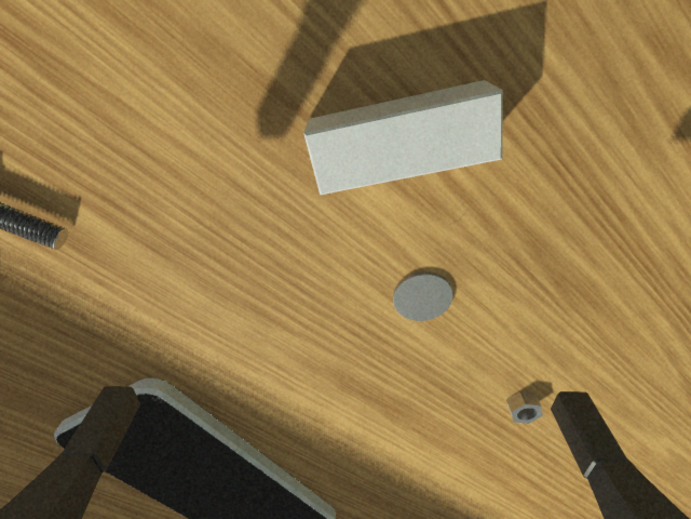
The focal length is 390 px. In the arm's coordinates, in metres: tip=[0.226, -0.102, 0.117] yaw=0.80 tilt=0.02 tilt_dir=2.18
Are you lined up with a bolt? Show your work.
Bolt: pixel (31, 227)
Spot straight below the gripper: (345, 283)
Offset right in the image ≈ -0.097 m
Offset up in the image ≈ 0.027 m
Image right, in the arm's axes = (cos(yaw), sin(yaw)) = (cos(0.80), sin(0.80)) = (0.697, 0.717)
Image up, in the arm's axes = (-sin(yaw), cos(yaw)) = (-0.717, 0.697)
Move = offset right · image right + offset up · image up = -0.097 · (0.697, 0.717) + 0.027 · (-0.717, 0.697) = (-0.087, -0.051) m
Goal = tip + move = (0.226, -0.102) + (-0.087, -0.051) = (0.139, -0.153) m
Length of the move = √((-0.087)² + (-0.051)²) = 0.101 m
Lined up (within 0.02 m)? 0.101 ≥ 0.02, so no
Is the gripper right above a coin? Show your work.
Coin: pixel (422, 296)
Spot straight below the gripper: (345, 283)
Offset right in the image ≈ 0.029 m
Offset up in the image ≈ -0.004 m
Image right, in the arm's axes = (cos(yaw), sin(yaw)) = (cos(0.80), sin(0.80)) = (0.697, 0.717)
Image up, in the arm's axes = (-sin(yaw), cos(yaw)) = (-0.717, 0.697)
Move = offset right · image right + offset up · image up = 0.029 · (0.697, 0.717) + (-0.004) · (-0.717, 0.697) = (0.023, 0.018) m
Goal = tip + move = (0.226, -0.102) + (0.023, 0.018) = (0.249, -0.084) m
Length of the move = √(0.023² + 0.018²) = 0.029 m
Lined up (within 0.02 m)? 0.029 ≥ 0.02, so no
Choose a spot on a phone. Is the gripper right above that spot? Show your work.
Phone: pixel (200, 463)
Spot straight below the gripper: (345, 283)
Offset right in the image ≈ -0.071 m
Offset up in the image ≈ -0.105 m
Image right, in the arm's axes = (cos(yaw), sin(yaw)) = (cos(0.80), sin(0.80)) = (0.697, 0.717)
Image up, in the arm's axes = (-sin(yaw), cos(yaw)) = (-0.717, 0.697)
Move = offset right · image right + offset up · image up = -0.071 · (0.697, 0.717) + (-0.105) · (-0.717, 0.697) = (0.026, -0.124) m
Goal = tip + move = (0.226, -0.102) + (0.026, -0.124) = (0.252, -0.226) m
Length of the move = √(0.026² + (-0.124)²) = 0.127 m
Lined up (within 0.02 m)? 0.127 ≥ 0.02, so no
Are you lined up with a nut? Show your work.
Nut: pixel (524, 402)
Spot straight below the gripper: (345, 283)
Offset right in the image ≈ 0.079 m
Offset up in the image ≈ -0.058 m
Image right, in the arm's axes = (cos(yaw), sin(yaw)) = (cos(0.80), sin(0.80)) = (0.697, 0.717)
Image up, in the arm's axes = (-sin(yaw), cos(yaw)) = (-0.717, 0.697)
Move = offset right · image right + offset up · image up = 0.079 · (0.697, 0.717) + (-0.058) · (-0.717, 0.697) = (0.097, 0.016) m
Goal = tip + move = (0.226, -0.102) + (0.097, 0.016) = (0.323, -0.086) m
Length of the move = √(0.097² + 0.016²) = 0.098 m
Lined up (within 0.02 m)? 0.098 ≥ 0.02, so no
